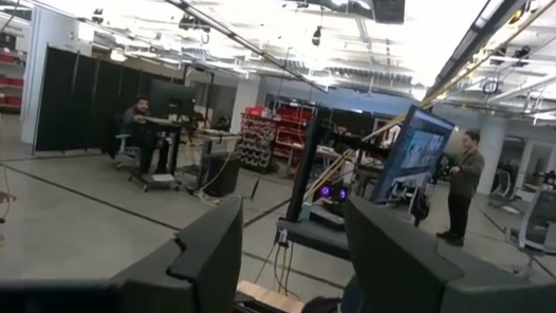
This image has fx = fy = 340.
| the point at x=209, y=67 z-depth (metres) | 5.67 |
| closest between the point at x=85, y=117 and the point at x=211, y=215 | point at x=211, y=215 |
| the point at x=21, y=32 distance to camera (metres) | 4.99 |
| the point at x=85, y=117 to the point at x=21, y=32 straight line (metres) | 1.61 |
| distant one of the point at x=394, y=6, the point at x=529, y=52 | point at x=529, y=52 |
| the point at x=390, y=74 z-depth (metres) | 5.31 |
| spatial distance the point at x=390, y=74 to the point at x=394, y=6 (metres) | 1.66 |
